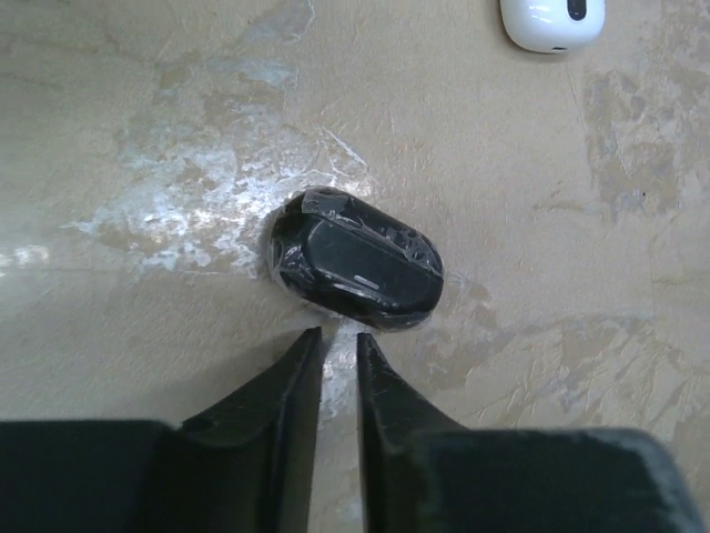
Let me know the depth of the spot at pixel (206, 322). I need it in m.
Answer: 0.147 meters
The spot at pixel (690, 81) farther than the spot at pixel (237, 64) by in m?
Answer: 0.106 meters
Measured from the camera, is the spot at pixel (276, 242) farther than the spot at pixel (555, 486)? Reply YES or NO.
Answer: YES
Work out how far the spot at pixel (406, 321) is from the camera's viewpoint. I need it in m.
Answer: 0.152 meters
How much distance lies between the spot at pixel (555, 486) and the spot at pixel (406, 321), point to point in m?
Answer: 0.122 meters
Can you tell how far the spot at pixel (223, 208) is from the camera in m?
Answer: 0.150 meters
